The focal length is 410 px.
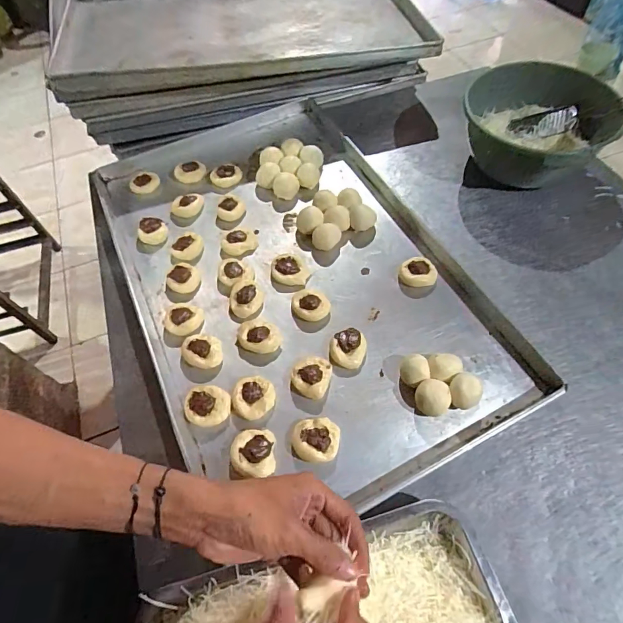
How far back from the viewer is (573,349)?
56.7 cm

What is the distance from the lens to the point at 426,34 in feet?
2.754

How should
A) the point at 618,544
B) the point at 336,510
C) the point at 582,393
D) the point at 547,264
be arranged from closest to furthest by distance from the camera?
the point at 336,510
the point at 618,544
the point at 582,393
the point at 547,264

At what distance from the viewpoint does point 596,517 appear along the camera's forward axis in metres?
0.453

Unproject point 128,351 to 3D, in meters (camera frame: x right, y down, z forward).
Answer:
(-0.264, 0.058, 0.596)

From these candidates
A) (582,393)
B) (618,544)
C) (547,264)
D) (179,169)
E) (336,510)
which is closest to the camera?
(336,510)

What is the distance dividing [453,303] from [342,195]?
0.262 meters

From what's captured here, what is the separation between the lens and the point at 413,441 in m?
0.504

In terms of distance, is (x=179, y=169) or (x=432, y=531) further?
(x=179, y=169)

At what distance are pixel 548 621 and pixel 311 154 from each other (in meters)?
0.753

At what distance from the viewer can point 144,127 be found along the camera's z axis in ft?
2.728

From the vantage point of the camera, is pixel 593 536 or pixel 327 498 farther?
pixel 593 536

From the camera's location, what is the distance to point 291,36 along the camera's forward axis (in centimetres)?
86.0

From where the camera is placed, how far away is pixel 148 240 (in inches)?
27.17

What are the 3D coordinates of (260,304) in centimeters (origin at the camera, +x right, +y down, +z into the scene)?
(-7.6, -1.0, 61.5)

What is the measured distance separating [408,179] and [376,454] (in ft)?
1.677

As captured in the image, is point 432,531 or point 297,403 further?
point 297,403

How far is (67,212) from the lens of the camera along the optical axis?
2029 millimetres

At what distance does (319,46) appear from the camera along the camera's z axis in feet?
2.732

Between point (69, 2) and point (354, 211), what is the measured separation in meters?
0.852

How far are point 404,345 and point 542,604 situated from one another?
31.2 centimetres

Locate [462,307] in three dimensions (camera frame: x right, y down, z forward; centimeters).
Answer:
(22.5, -0.5, 61.3)

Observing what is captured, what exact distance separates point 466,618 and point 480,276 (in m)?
0.439
